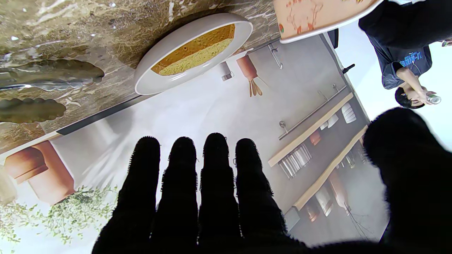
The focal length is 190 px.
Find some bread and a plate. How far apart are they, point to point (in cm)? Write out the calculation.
Bread: at (203, 48), depth ≈ 33.8 cm
Plate: at (193, 31), depth ≈ 26.5 cm
Difference in the image plane ≈ 0.9 cm
Depth difference = 33.8 - 26.5 = 7.3 cm
Total distance = sqrt(difference in the image plane^2 + depth difference^2) = sqrt(0.9^2 + 7.3^2) = 7.4 cm
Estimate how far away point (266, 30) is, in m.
0.570
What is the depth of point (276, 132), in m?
0.853
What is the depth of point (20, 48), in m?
0.170
